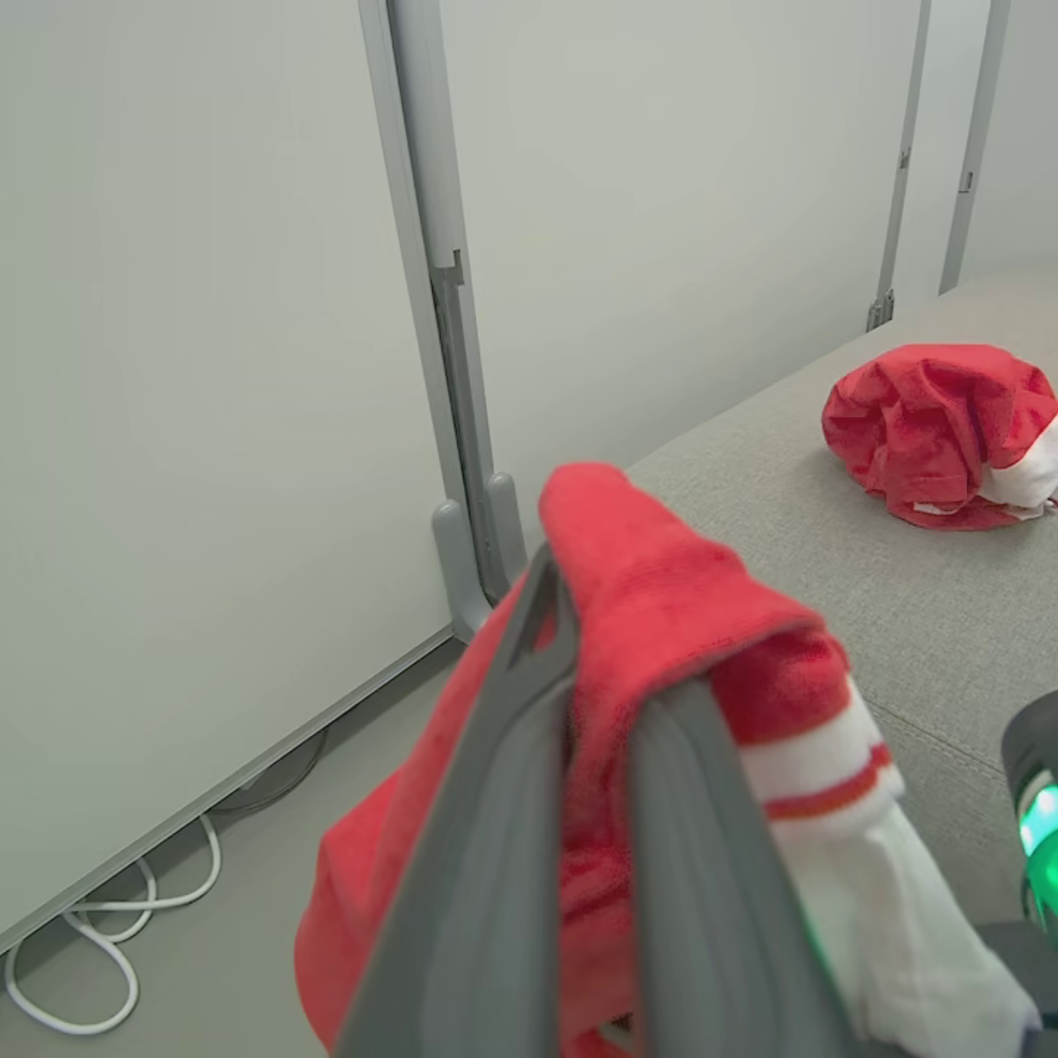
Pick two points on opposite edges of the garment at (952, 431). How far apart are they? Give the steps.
Real size ≈ 12.3 cm
Edge pixels: (901, 517), (1002, 350)
Size in pixels = sqrt((1002 - 901)^2 + (517 - 350)^2) = 195 px
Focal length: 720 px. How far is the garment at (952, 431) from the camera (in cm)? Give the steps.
Depth = focal length * real size / size in pixels = 720 * 12.3 / 195 = 45.4 cm
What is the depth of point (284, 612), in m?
0.68
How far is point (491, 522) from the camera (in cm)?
85.3
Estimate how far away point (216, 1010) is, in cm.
57.7
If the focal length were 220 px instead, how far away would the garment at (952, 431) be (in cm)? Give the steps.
Depth = focal length * real size / size in pixels = 220 * 12.3 / 195 = 13.9 cm
